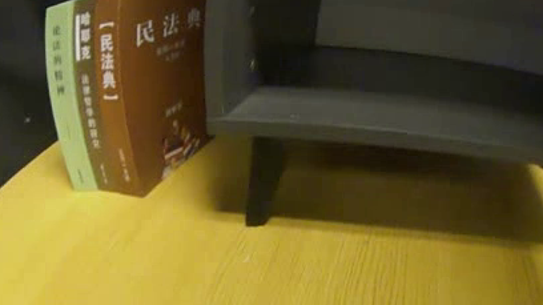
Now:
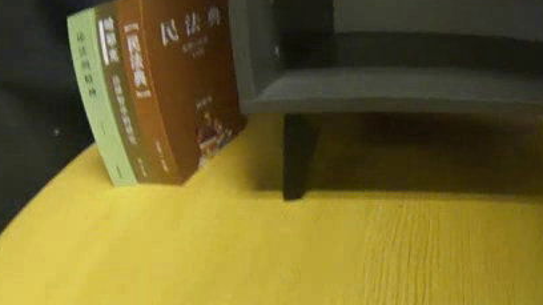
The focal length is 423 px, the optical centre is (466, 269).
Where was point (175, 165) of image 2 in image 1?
[136, 176]
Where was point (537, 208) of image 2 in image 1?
[508, 252]
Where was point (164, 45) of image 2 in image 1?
[137, 47]
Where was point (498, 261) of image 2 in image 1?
[463, 304]
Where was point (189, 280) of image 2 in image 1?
[145, 303]
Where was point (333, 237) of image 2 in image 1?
[295, 268]
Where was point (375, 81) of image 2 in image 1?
[353, 107]
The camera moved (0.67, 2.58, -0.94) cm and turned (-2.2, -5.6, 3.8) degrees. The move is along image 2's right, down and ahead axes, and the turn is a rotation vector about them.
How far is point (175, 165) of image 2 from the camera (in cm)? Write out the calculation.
Match in image 1: (136, 176)
Lens distortion: too large to triangulate
Depth by eye ≈ 39.4 cm
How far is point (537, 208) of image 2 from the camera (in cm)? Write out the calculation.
Match in image 1: (508, 252)
Lens distortion: too large to triangulate
Depth by eye ≈ 41.9 cm
